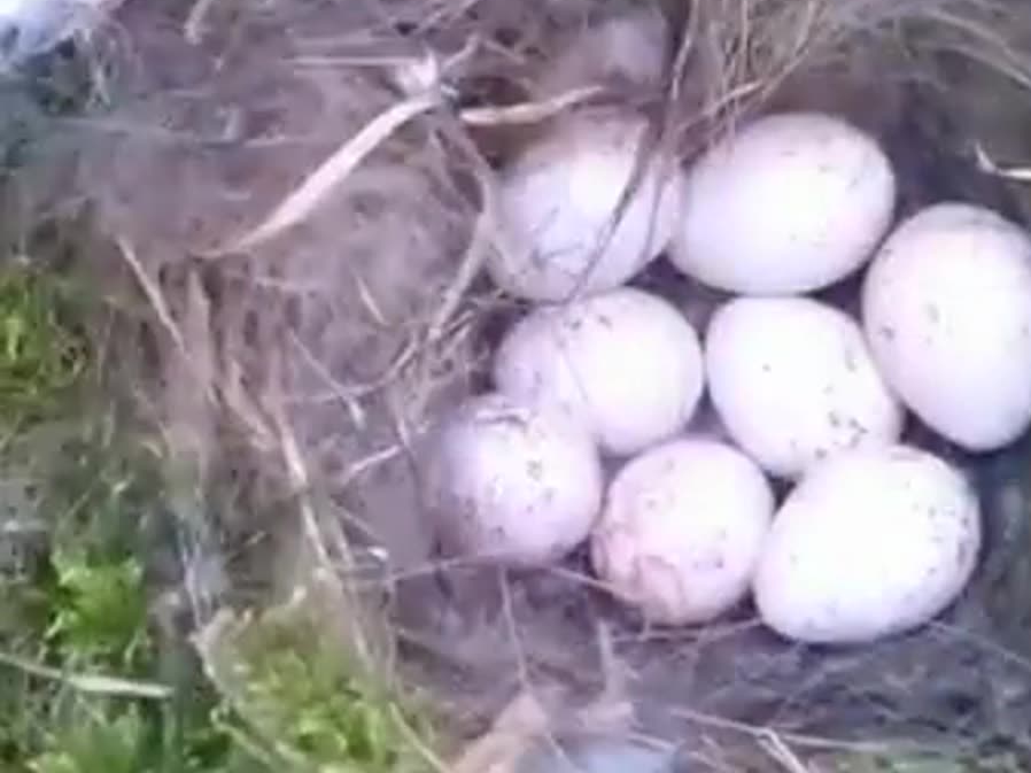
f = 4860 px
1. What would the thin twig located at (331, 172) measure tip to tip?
~1.7 centimetres.
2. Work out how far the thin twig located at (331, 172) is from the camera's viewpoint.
~30.3 centimetres.
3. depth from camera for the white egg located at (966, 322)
~30.6 centimetres.
